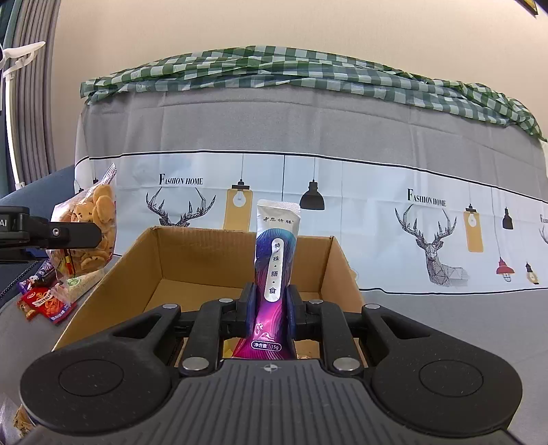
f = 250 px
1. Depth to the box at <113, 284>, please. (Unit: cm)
26 cm
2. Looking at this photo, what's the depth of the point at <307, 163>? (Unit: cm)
57 cm
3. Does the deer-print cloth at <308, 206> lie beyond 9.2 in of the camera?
yes
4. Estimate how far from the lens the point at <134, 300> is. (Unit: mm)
306 mm
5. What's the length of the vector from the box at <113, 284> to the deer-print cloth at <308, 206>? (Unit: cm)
43 cm
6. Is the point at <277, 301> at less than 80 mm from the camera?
no
